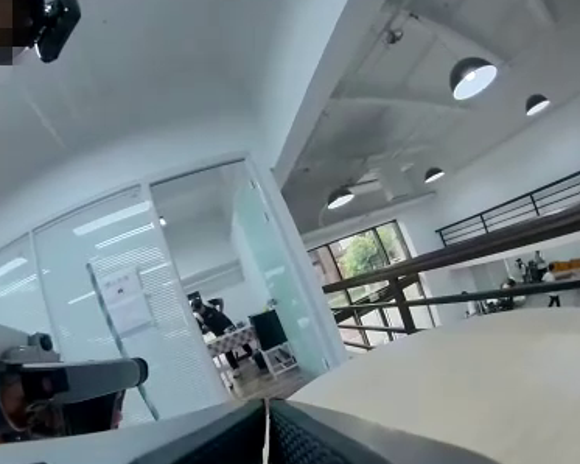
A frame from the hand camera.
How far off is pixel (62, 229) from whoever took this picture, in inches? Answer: 56.3 in
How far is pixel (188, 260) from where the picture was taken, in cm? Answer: 355.1 cm
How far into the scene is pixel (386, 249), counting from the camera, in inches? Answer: 245.8 in
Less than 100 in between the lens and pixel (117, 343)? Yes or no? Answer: yes
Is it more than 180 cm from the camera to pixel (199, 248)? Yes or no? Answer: yes
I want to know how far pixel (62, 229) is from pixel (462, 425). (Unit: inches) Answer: 97.0 in
